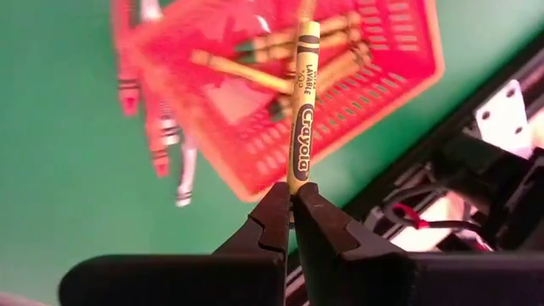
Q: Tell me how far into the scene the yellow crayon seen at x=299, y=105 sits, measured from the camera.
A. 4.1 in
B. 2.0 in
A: A
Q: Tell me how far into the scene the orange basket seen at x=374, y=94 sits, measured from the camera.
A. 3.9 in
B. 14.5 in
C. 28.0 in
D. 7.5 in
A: D
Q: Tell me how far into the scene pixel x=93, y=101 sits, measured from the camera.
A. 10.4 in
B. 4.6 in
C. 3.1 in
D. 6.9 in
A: D
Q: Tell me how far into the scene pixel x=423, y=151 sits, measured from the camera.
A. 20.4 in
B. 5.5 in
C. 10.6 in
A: C
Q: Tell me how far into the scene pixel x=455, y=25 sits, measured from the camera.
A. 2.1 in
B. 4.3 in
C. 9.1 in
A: C
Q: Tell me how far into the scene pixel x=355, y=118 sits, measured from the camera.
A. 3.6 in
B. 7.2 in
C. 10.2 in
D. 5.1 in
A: B
